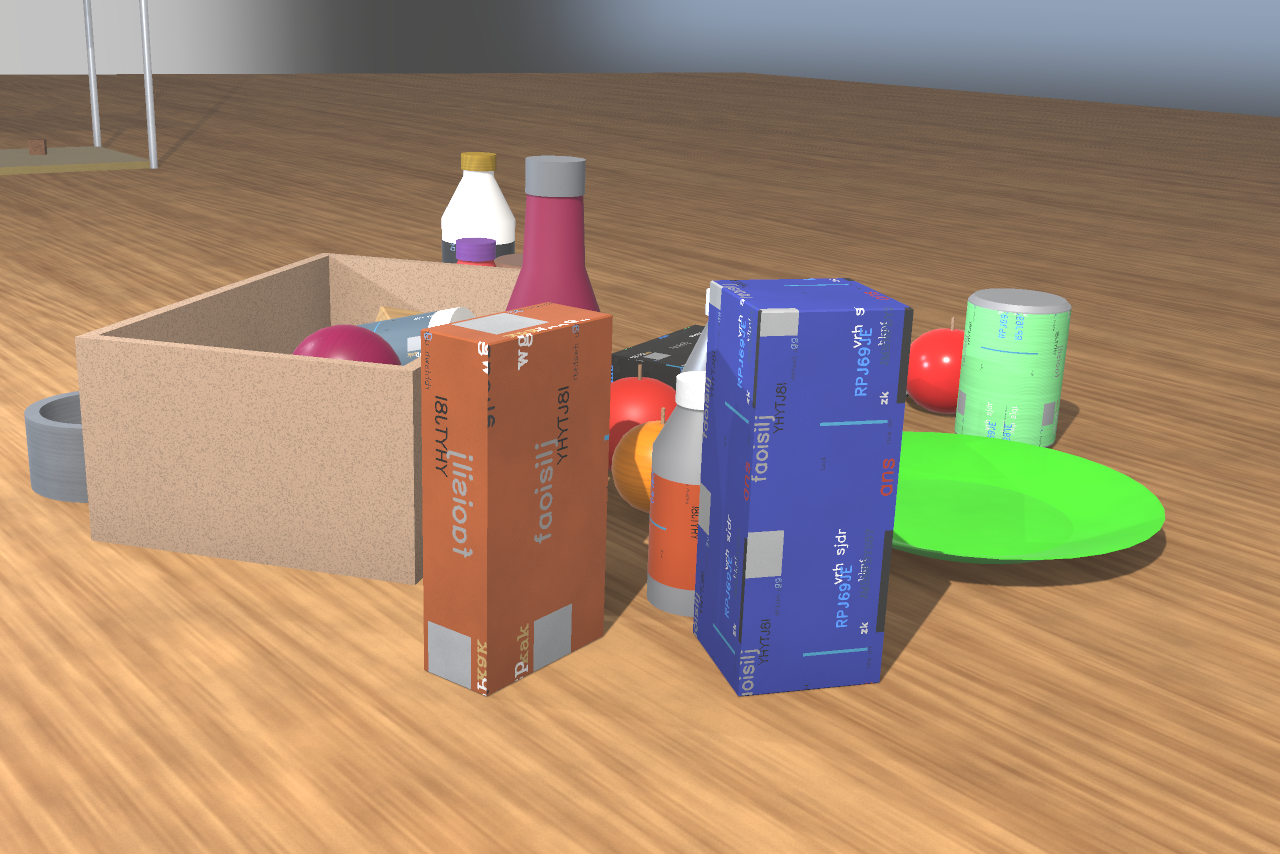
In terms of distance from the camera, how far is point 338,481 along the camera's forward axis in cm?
76.0

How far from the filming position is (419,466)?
75.4 centimetres

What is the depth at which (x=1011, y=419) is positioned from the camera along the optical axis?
102.5 cm

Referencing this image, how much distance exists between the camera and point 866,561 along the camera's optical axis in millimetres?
651

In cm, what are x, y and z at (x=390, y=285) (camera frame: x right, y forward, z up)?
(-18.4, 104.0, 10.4)

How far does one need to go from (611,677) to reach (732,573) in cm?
7.8

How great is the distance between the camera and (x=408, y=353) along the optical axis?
2.919ft

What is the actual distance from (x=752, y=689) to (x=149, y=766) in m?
0.265

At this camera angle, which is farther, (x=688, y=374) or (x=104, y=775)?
(x=688, y=374)

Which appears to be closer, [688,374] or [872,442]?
[872,442]

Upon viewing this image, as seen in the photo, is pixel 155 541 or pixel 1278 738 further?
pixel 155 541

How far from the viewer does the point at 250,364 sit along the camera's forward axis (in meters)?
0.754

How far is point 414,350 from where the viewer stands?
2.915 feet

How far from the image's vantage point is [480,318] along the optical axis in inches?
25.38

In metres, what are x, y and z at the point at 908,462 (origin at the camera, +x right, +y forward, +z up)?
(0.185, 0.972, -0.024)

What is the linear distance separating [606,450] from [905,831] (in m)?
0.230

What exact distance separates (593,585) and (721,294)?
0.158m
